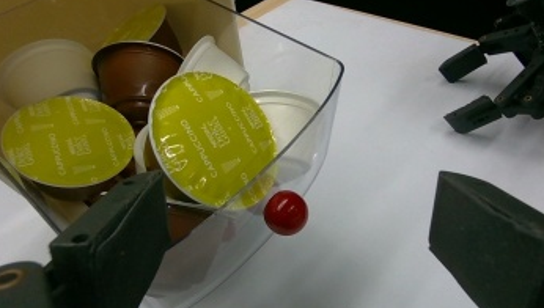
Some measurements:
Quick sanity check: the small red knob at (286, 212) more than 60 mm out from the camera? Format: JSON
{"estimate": true}
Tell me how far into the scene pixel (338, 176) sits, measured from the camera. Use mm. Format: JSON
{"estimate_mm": 297}
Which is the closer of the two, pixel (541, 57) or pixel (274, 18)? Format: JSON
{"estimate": "pixel (541, 57)"}
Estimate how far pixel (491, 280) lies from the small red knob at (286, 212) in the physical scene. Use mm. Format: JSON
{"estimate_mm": 67}
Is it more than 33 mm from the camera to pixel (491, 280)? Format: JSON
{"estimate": true}
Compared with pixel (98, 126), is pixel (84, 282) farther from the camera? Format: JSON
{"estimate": false}
